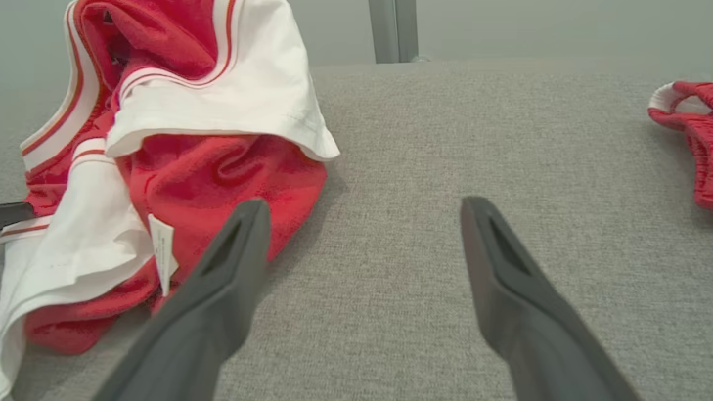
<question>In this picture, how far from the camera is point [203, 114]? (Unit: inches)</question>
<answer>9.3 in.</answer>
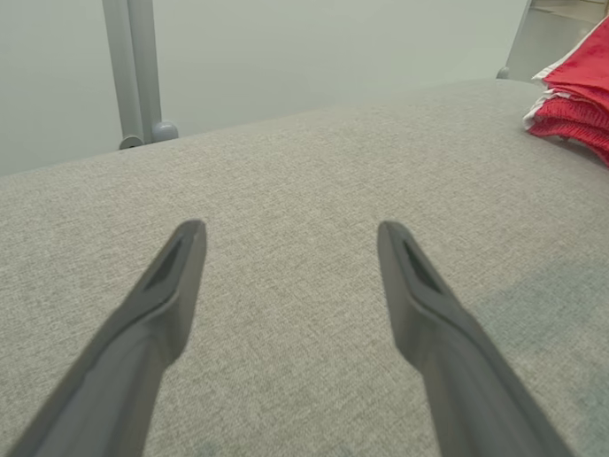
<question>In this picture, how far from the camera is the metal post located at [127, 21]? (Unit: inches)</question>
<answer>21.7 in.</answer>
